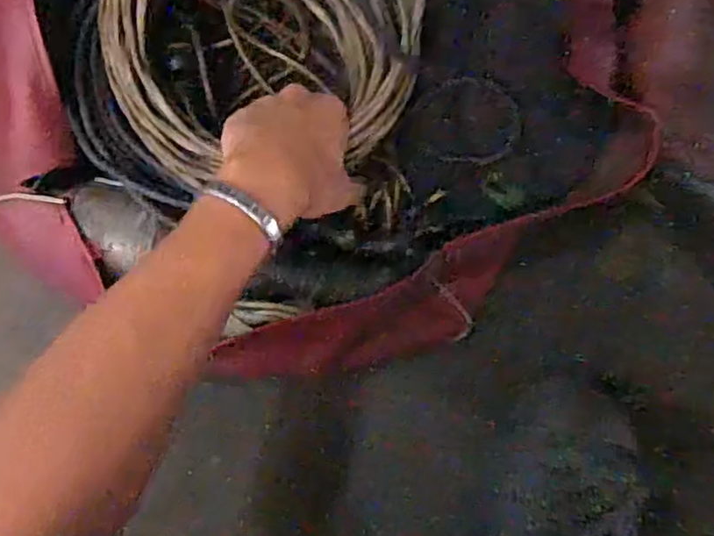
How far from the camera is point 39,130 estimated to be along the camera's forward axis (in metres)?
0.50

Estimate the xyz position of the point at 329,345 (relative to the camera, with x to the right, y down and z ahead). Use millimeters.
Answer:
(-22, 54, 480)

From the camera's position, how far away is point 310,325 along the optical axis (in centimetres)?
48.5

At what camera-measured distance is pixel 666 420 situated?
14.52 inches

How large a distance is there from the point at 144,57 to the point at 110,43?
1.16 inches

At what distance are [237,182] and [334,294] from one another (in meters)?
0.14

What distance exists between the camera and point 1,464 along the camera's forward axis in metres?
0.26

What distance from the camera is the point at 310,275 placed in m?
0.49

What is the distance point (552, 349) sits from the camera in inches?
16.38

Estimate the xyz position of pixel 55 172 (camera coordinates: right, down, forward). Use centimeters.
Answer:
(-24.3, -7.7, 50.8)

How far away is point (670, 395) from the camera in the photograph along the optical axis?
0.37 meters

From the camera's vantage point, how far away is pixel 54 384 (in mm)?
279

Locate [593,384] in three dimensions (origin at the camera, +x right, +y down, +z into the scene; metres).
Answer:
(0.128, 0.064, 0.396)

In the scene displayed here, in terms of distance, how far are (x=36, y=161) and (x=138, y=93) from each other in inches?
4.27

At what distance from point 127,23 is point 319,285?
0.24 m

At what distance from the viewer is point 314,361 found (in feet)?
1.57

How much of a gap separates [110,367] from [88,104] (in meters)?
0.30
